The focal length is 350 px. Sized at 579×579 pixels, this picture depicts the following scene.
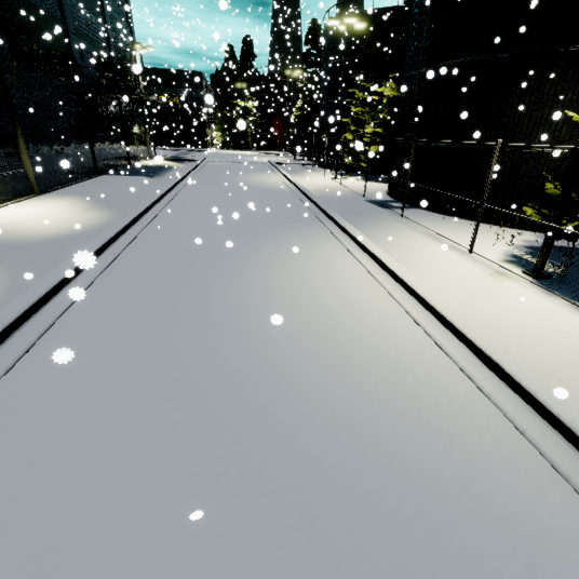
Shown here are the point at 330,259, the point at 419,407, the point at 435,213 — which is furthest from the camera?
the point at 435,213

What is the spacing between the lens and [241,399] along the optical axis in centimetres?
449

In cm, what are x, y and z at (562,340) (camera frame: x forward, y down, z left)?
(580, 92, -486)

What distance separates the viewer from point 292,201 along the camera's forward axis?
18.6 m

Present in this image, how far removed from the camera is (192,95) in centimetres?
5832

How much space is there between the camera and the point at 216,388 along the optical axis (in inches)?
185

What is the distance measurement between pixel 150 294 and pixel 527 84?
1469cm

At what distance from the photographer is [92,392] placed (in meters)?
4.62

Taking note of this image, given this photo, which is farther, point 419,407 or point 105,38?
point 105,38

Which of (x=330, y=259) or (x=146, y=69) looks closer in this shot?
(x=330, y=259)

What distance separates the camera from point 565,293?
7746 millimetres

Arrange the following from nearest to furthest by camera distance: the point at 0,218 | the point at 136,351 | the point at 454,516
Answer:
the point at 454,516 < the point at 136,351 < the point at 0,218

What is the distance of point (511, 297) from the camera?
7518mm

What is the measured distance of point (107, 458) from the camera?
12.0 feet

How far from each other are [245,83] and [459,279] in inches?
2365

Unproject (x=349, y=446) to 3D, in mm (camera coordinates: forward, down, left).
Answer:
(3772, 1788, -685)

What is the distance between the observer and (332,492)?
327 centimetres

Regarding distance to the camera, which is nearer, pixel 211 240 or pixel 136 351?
pixel 136 351

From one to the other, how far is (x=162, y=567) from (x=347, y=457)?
194 centimetres

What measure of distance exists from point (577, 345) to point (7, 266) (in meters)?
12.9

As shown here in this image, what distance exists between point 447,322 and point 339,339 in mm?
2054

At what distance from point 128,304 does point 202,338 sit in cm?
215

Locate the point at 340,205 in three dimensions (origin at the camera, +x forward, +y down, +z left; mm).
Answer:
(18292, -4328, -2738)
